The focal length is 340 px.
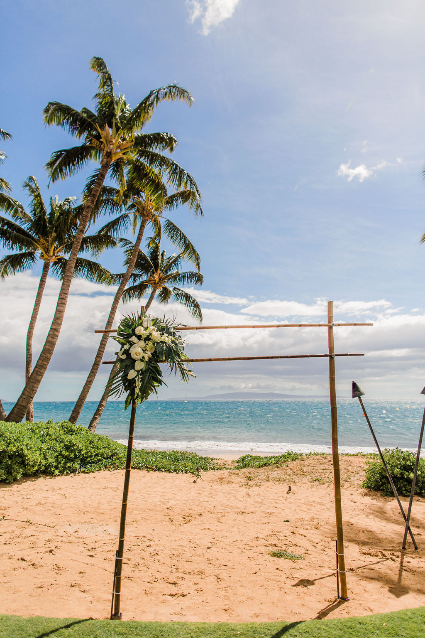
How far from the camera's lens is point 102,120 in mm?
11633

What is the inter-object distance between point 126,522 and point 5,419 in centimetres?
792

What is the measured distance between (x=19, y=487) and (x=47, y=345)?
3.78 meters

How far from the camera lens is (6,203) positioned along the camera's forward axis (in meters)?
13.8

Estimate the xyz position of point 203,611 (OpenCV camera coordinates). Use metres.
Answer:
(-0.10, 3.22, 3.79)

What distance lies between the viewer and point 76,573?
15.0 ft

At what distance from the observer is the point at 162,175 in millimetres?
13141

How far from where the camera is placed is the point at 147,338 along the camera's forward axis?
3.83 meters

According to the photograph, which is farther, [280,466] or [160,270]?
[160,270]

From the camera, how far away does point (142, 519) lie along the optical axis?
704cm

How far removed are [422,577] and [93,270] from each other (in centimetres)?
1539

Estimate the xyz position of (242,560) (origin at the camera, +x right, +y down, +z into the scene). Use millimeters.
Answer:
(449, 3660, 5199)

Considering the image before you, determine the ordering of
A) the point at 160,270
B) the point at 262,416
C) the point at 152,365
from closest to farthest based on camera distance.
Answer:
the point at 152,365 → the point at 160,270 → the point at 262,416

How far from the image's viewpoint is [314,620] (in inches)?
137

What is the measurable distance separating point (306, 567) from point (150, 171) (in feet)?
40.6

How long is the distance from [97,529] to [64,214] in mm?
11393

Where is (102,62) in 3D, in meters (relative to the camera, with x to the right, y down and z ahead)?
(-3.75, -8.73, 11.69)

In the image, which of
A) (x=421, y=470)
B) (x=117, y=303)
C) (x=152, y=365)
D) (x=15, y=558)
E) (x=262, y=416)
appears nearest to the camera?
(x=152, y=365)

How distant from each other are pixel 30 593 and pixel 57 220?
13.5 metres

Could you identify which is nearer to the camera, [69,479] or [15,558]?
[15,558]

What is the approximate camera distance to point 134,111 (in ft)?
37.5

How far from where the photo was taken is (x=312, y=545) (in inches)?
233

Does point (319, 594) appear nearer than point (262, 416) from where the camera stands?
Yes
